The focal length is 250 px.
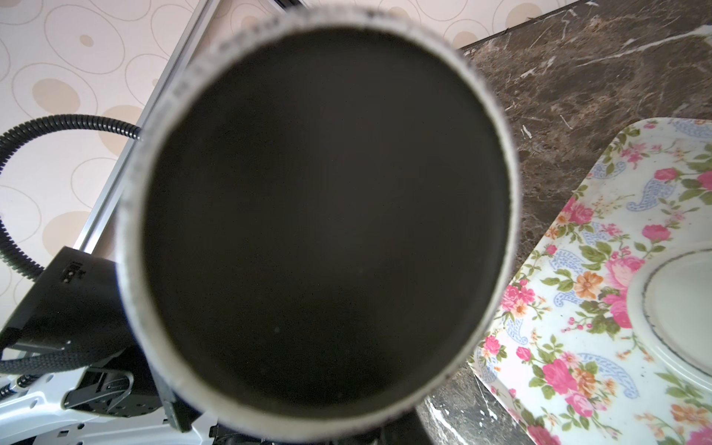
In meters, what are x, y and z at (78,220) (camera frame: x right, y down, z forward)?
(-0.557, 0.000, 0.497)

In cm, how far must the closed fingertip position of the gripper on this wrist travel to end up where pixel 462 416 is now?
26.9

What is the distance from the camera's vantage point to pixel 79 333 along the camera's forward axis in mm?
152

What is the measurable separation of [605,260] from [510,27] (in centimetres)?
43.0

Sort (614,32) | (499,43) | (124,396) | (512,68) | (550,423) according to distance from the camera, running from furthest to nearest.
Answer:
(499,43) → (512,68) → (614,32) → (550,423) → (124,396)

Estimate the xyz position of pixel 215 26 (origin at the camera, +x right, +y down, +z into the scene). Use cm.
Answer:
(-32.0, -41.3, 56.3)

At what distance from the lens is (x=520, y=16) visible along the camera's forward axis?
43.5 centimetres

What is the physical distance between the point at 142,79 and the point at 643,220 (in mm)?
805

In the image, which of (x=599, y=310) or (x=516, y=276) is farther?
(x=516, y=276)

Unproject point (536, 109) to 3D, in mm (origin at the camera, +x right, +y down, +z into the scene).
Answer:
(249, -145, 343)

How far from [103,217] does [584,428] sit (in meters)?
0.78

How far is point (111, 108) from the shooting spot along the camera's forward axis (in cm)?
49.3

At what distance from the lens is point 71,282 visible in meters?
0.15

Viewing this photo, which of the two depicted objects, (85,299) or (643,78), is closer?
(85,299)

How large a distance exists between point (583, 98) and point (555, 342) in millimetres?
272

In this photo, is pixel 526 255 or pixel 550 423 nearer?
pixel 550 423

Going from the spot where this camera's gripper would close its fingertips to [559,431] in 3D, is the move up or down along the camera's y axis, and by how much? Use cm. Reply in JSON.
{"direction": "down", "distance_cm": 12.4}

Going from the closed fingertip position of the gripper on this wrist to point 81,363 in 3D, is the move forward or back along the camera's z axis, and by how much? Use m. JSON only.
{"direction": "forward", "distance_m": 0.065}

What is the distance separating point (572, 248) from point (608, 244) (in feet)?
0.09

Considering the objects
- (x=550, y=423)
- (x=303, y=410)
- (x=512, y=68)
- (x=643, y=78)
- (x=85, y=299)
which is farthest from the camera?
(x=512, y=68)

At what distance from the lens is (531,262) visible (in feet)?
0.89

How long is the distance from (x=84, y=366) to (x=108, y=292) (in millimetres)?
46

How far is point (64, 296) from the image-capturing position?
15.0cm

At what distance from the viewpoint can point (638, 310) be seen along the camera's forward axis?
15.7cm

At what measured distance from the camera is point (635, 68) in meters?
0.28

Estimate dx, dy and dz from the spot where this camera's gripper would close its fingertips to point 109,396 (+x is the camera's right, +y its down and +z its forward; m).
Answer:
(-0.194, 0.079, 0.101)

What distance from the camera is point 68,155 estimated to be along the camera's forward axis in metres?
0.47
